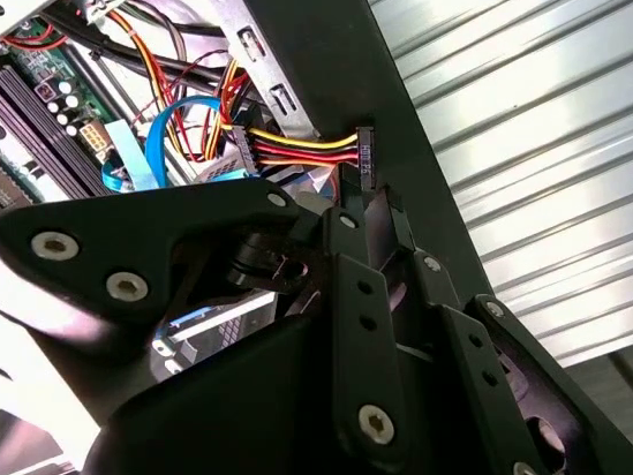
What's the camera depth reading for the surface at (387,137)? Answer: 0.177 m.
What's the camera depth reading for the surface at (142,241)? Answer: 0.080 m.
What's the camera depth reading for the surface at (95,203)? Answer: 0.082 m.
What's the camera depth reading for the surface at (458,150)? Answer: 0.367 m.
What's the camera depth reading for the surface at (379,76)? Answer: 0.165 m.
What's the camera depth reading for the surface at (387,108)? Answer: 0.171 m.
Depth to the surface at (135,300), please. Answer: 0.069 m.
I'm wondering how far the surface at (458,150) is from the surface at (387,108). Answer: 0.216 m.
